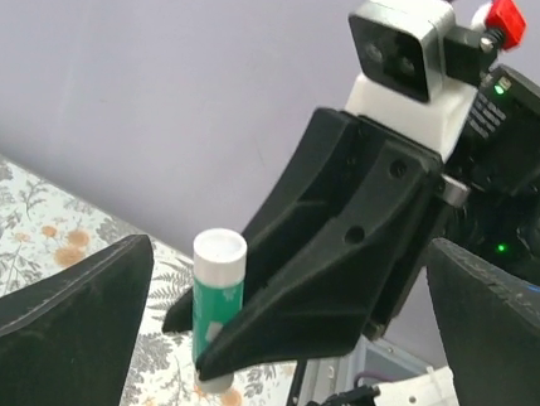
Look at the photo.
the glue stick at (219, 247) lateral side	Left.
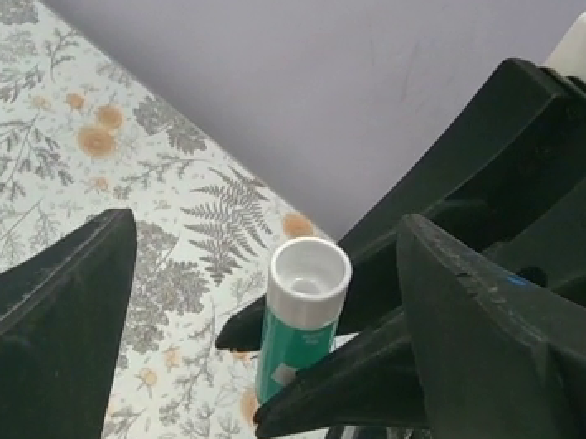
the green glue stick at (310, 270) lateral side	Right.
